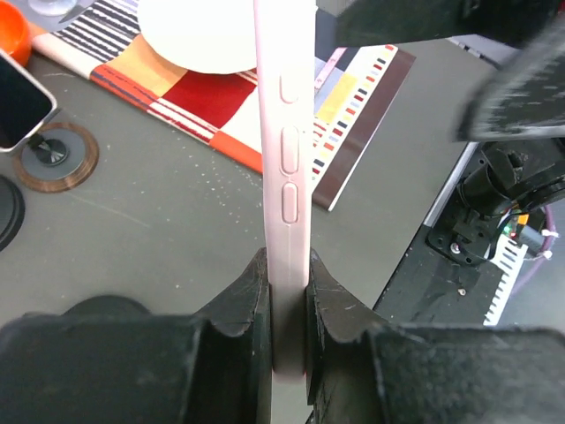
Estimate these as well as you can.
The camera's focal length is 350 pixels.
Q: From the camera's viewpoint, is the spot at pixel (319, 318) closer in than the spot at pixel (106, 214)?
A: yes
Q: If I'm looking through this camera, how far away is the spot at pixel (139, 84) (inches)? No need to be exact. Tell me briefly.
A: Looks like 18 in.
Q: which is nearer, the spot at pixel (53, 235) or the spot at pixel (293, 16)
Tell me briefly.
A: The spot at pixel (293, 16), it seems.
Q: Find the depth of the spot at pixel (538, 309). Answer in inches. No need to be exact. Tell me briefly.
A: Estimated at 16 in.
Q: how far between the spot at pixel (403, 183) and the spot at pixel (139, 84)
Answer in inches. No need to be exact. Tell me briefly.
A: Looks like 15 in.
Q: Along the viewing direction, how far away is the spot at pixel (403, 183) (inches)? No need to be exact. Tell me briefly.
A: About 18 in.
